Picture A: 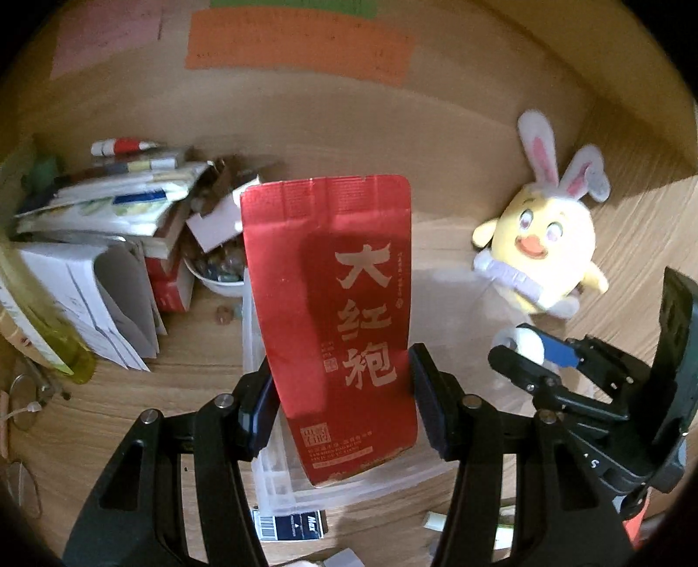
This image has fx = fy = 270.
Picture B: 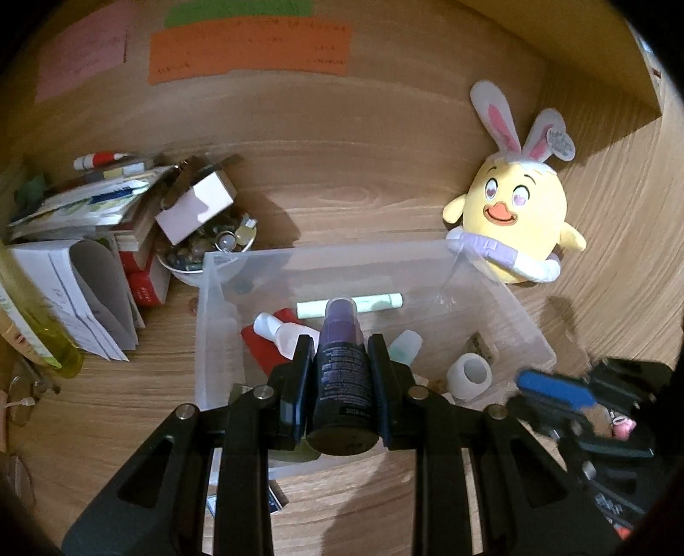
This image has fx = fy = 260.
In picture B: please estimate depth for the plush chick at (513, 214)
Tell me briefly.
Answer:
Roughly 10.3 inches from the viewpoint.
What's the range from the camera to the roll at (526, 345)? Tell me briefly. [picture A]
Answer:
That's 5.9 inches.
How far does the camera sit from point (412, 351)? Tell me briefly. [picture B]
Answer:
8.3 inches or so.
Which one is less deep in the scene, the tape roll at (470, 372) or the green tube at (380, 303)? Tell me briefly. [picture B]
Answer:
The tape roll is closer to the camera.
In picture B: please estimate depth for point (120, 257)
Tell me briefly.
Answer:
6.7 inches.
